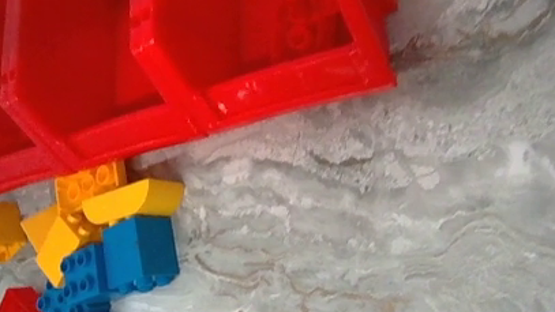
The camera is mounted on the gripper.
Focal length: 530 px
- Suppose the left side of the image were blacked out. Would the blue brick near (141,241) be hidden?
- Yes
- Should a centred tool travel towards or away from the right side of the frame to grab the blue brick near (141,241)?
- Away from
